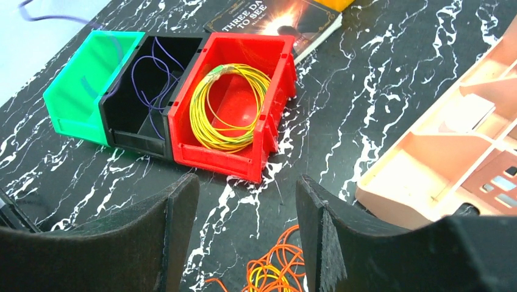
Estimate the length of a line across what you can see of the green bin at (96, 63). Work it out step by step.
Physical span ≈ 18.5 cm
Edges: (71, 136), (104, 31)
Span in pixels = √((104 − 71)² + (136 − 31)²) = 110 px
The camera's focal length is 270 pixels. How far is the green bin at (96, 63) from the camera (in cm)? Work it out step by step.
Depth = focal length × physical span / span in pixels = 270 × 18.5 / 110 = 45.4 cm
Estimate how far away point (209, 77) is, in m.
0.34
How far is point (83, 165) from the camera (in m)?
0.42
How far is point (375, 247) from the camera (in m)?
0.05
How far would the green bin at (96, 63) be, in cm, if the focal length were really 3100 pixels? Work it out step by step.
Depth = focal length × physical span / span in pixels = 3100 × 18.5 / 110 = 521.4 cm
